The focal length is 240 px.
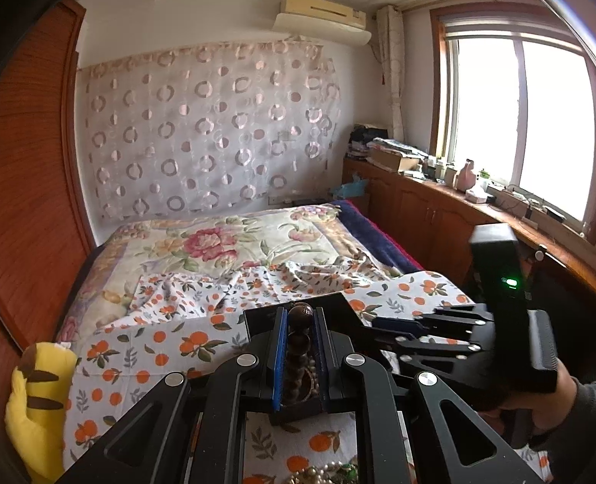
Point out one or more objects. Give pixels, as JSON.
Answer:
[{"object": "yellow plush toy", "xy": [36, 408]}]

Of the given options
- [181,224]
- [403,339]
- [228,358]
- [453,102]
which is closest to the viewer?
[403,339]

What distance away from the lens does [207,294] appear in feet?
2.245

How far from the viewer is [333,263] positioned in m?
0.902

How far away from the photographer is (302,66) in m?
1.643

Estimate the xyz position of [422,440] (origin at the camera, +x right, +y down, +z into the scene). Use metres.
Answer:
(0.036, 0.056, 0.042)

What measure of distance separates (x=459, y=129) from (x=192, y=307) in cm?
215.1

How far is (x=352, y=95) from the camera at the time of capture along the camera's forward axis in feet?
6.256

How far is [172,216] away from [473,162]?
7.826 ft

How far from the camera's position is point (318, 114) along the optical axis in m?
1.897

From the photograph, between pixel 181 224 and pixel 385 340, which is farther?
pixel 181 224

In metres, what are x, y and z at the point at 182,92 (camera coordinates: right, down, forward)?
(-0.912, -1.205, 1.432)

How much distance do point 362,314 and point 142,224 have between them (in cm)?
128.7

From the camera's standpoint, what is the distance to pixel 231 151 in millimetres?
1823

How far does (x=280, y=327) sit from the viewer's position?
0.328 feet

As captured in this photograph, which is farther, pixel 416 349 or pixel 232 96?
pixel 232 96

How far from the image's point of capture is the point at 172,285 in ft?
2.070

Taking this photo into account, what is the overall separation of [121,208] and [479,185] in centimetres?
274.9
